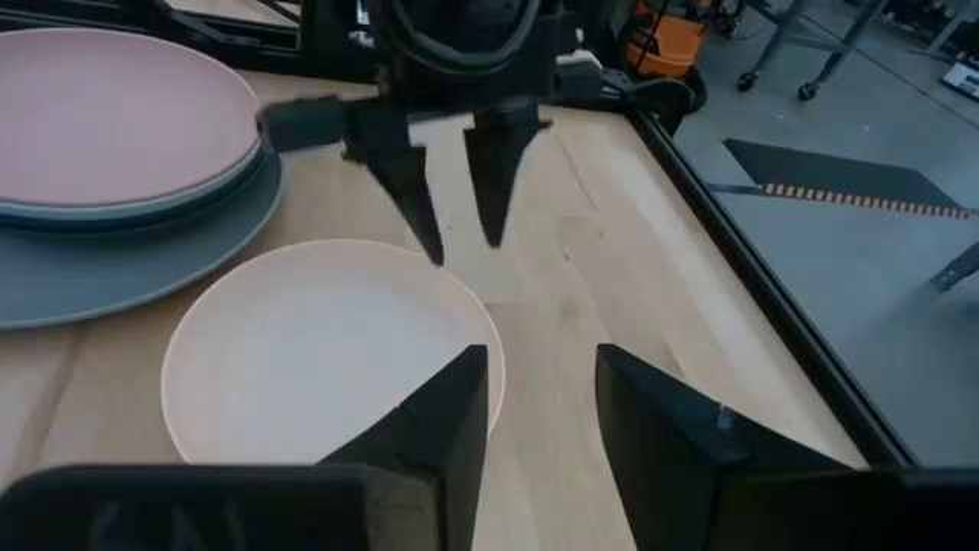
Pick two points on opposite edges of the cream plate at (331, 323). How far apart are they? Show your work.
True size ≈ 18.2 cm
Edge pixels: (162, 379), (490, 320)
Size in the image = √((490 - 162)² + (379 - 320)²) = 333 px
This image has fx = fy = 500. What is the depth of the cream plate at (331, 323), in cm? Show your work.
Distance from the camera = focal length · true size / size in the image = 500 · 18.2 / 333 = 27.3 cm
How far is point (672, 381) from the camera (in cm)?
8.5
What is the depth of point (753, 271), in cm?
41.8
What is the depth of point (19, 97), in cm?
29.9
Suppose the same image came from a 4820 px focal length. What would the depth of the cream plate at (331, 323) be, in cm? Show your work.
Distance from the camera = focal length · true size / size in the image = 4820 · 18.2 / 333 = 263.4 cm
